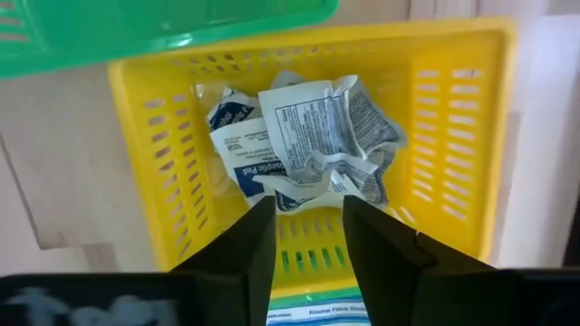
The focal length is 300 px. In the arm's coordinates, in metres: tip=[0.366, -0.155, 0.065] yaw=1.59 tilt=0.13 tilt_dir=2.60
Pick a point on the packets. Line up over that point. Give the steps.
Packets: pixel (303, 145)
Spot straight below the gripper: (300, 174)
Gap right in the picture ≈ 0.001 m
Gap up in the picture ≈ 0.016 m
Picture right, in the arm's axes = (cos(yaw), sin(yaw)) = (cos(1.59), sin(1.59)) = (-0.019, 1.000)
Picture up, in the arm's axes = (-sin(yaw), cos(yaw)) = (-1.000, -0.019)
Move = gap right × picture right + gap up × picture up = 0.001 × (-0.019, 1.000) + 0.016 × (-1.000, -0.019) = (-0.016, 0.001) m
New position = tip + move = (0.366, -0.155) + (-0.016, 0.001) = (0.350, -0.154) m
Distance to move = √((-0.016)² + 0.001²) = 0.016 m
Lined up to begin with (within 0.02 m)? 0.016 < 0.02, so yes
